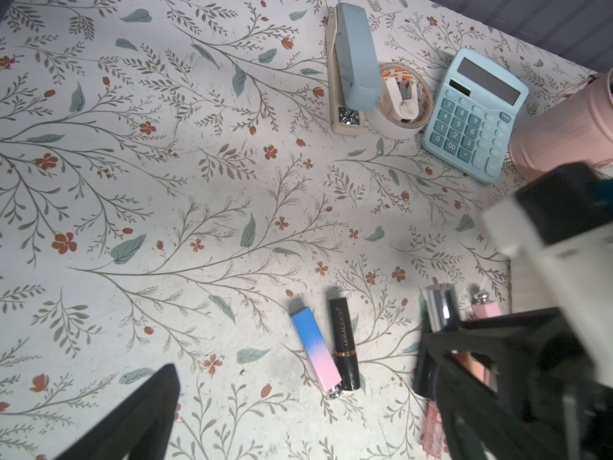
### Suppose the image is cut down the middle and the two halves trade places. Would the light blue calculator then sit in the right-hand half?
no

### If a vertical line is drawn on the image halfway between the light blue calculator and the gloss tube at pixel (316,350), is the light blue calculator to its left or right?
right

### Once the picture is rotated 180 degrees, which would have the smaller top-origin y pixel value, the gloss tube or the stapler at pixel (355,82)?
the gloss tube

